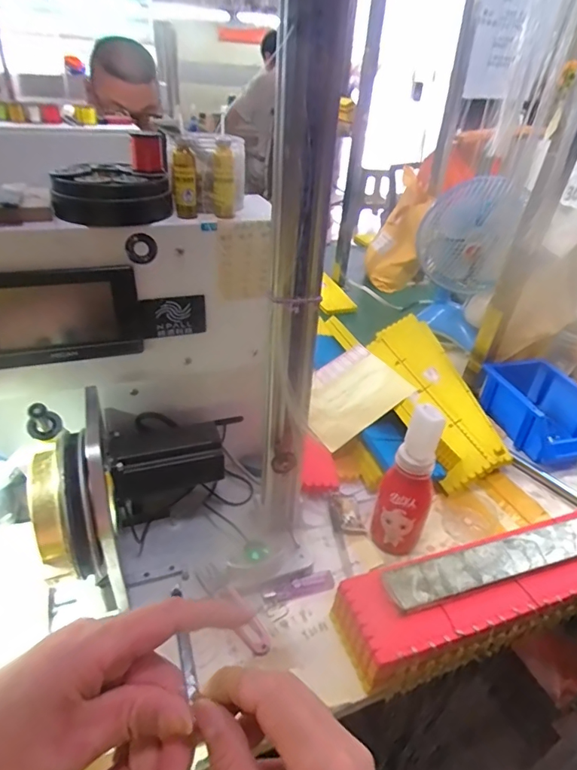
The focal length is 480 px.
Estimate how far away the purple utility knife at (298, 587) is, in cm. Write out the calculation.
Edge pixels: (262, 597), (334, 578)
True size across the view: about 7.9 cm
Size in pixels = sqrt((334 - 262)^2 + (597 - 578)^2) = 74 px
Distance = focal length * true size / size in pixels = 480 * 7.9 / 74 = 51.2 cm
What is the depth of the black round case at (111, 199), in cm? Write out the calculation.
Edge pixels: (50, 195), (172, 195)
True size across the view: about 10.5 cm
Size in pixels = 172 - 50 = 122 px
Distance = focal length * true size / size in pixels = 480 * 10.5 / 122 = 41.3 cm
